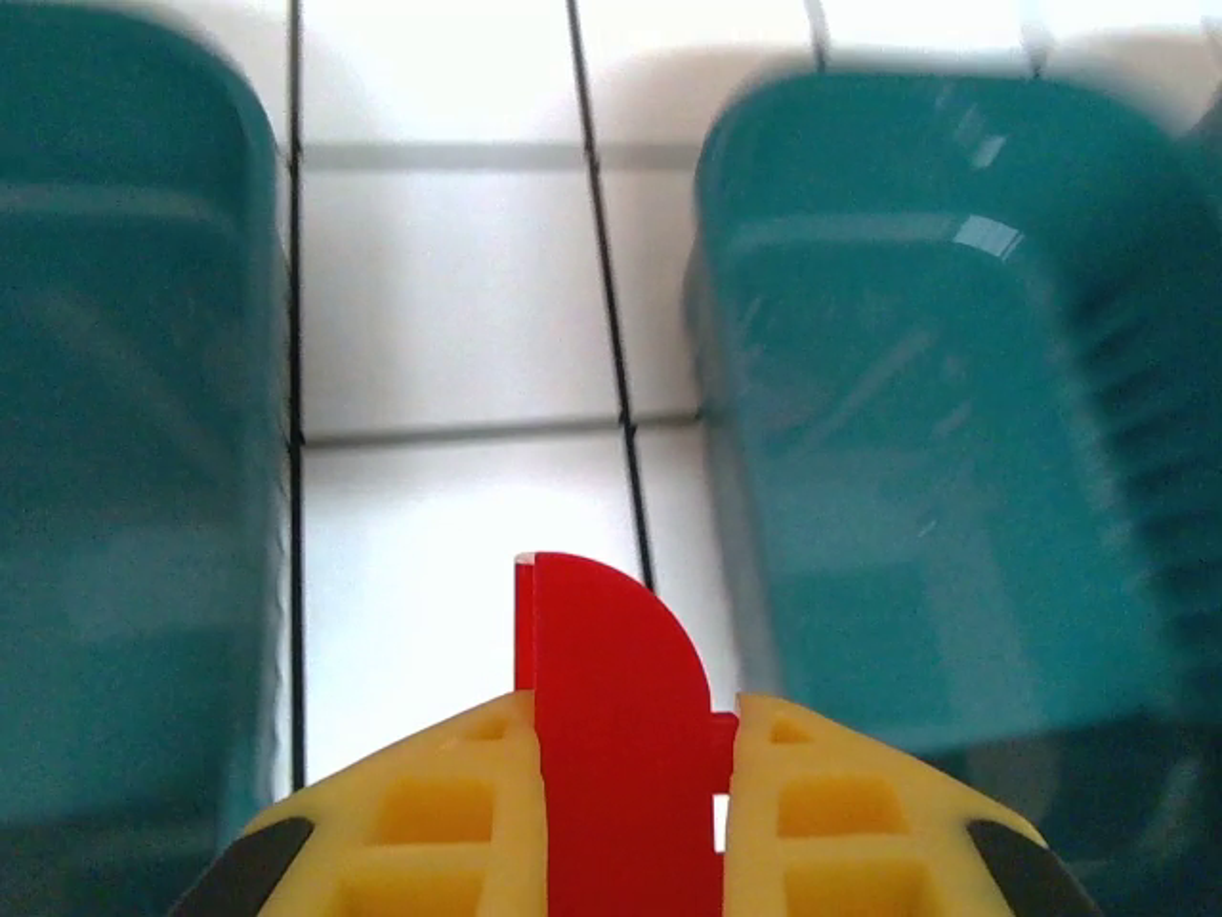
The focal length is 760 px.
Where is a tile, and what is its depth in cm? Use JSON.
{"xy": [451, 287], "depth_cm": 24.1}
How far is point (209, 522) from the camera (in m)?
0.205
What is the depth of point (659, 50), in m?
0.282
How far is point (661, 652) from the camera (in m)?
0.069
